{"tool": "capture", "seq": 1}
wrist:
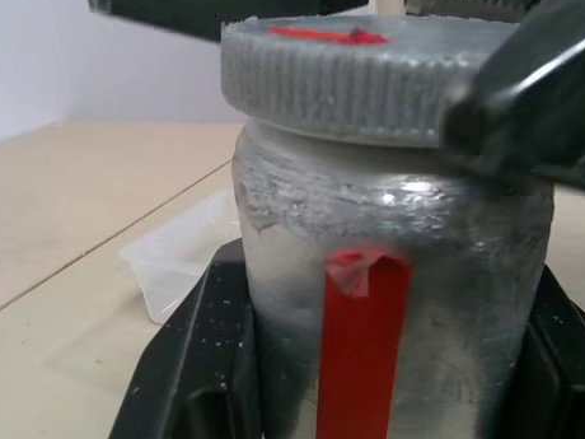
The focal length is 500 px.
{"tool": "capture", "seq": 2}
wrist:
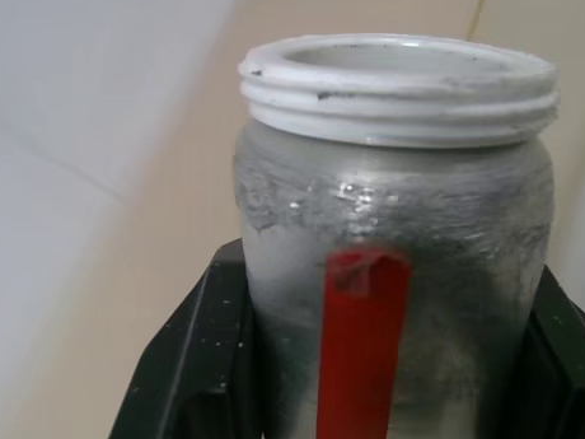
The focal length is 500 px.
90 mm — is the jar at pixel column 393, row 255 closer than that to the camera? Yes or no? Yes
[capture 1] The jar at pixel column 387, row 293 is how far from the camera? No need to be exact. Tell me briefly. The depth is 55 mm.
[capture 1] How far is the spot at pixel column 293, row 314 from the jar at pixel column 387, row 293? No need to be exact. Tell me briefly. Roughly 14 mm in a straight line.
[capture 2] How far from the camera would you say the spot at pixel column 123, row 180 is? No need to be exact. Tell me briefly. About 555 mm from the camera.
